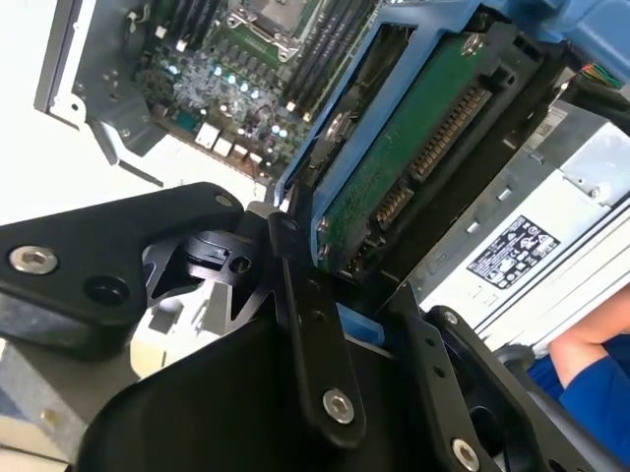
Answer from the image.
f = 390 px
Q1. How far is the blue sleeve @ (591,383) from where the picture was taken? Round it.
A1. 0.75 m.

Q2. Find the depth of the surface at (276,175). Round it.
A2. 0.44 m.

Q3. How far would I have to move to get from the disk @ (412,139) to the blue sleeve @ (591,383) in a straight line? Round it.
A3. 0.89 m.

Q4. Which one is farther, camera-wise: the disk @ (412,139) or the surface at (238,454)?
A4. The disk @ (412,139).

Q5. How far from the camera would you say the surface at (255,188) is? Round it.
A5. 0.41 m.

